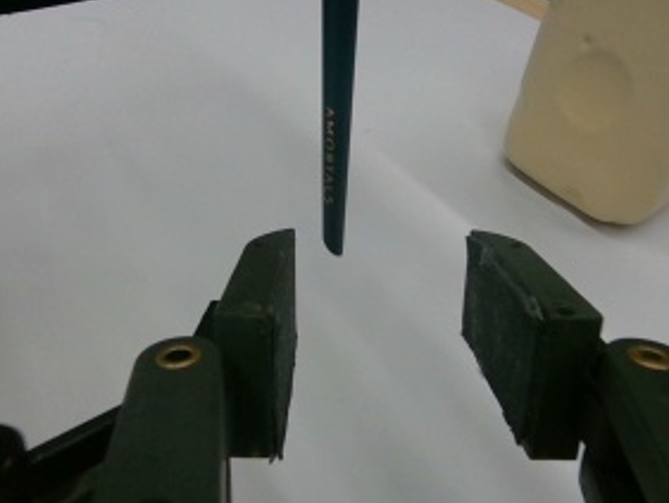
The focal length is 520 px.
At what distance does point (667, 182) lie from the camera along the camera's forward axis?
0.738 feet

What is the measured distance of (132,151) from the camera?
0.272 m

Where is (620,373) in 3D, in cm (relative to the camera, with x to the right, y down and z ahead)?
(3.6, 1.5, 6.5)

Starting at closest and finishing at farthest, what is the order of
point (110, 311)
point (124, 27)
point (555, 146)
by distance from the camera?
point (110, 311), point (555, 146), point (124, 27)

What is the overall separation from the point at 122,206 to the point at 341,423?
0.479ft

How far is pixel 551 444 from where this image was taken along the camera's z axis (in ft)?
0.254

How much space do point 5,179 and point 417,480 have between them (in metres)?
0.233

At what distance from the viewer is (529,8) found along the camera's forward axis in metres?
0.478

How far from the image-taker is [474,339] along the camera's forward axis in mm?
98

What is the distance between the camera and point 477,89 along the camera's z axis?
0.339 metres

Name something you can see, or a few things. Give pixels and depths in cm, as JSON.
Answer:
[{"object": "cup", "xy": [655, 82], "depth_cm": 19.3}]

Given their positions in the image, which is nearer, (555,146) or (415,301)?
(415,301)

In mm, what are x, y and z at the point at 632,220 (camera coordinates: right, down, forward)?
(138, -14, 238)

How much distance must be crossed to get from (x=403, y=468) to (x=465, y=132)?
0.664 feet

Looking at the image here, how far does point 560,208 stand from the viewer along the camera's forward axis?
10.14 inches

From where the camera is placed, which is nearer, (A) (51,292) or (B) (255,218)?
(A) (51,292)

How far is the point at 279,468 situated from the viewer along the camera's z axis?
0.163m

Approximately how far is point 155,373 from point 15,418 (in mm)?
137
